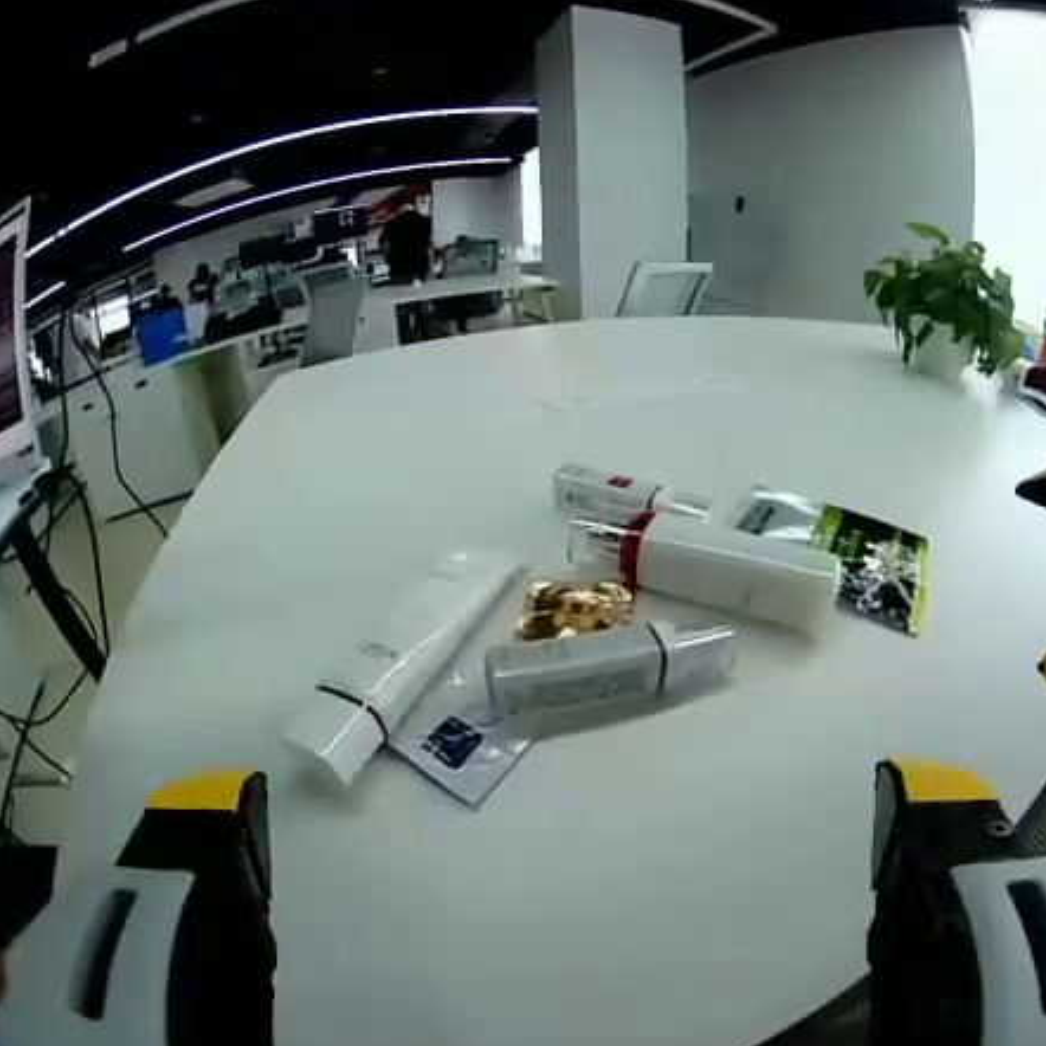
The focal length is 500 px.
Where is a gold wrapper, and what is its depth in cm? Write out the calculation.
Pixel: (573, 609)
Edges: (524, 609), (630, 609)
Size in pixels = 630 − 524 = 106 px
Real size ≈ 6.3 cm
Distance from the camera = focal length × real size / size in pixels = 500 × 6.3 / 106 = 29.7 cm
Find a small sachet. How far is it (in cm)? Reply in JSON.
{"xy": [457, 749], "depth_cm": 21.4}
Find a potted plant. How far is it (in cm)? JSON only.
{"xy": [950, 299], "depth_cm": 68.4}
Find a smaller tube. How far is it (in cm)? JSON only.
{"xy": [609, 491], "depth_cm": 35.9}
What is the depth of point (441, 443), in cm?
51.5
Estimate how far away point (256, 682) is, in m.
0.244
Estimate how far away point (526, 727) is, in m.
0.225
